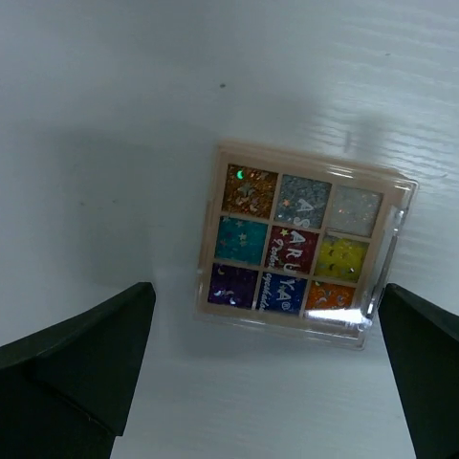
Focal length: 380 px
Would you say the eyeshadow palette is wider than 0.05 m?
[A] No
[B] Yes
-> B
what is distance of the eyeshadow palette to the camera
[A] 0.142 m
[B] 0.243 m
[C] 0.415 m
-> A
